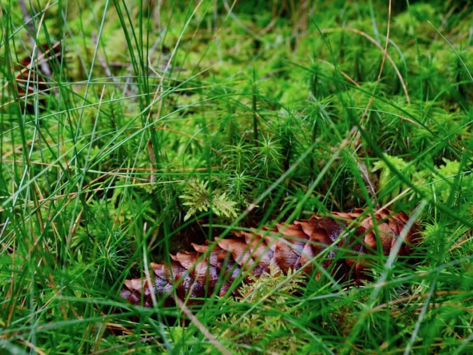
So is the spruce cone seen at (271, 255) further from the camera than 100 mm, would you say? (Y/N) Y
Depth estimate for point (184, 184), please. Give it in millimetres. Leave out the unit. 280
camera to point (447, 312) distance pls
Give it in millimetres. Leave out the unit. 231
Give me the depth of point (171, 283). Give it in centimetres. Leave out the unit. 25.9
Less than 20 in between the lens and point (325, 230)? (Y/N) Y
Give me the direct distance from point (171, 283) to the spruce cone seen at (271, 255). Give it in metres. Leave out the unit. 0.043
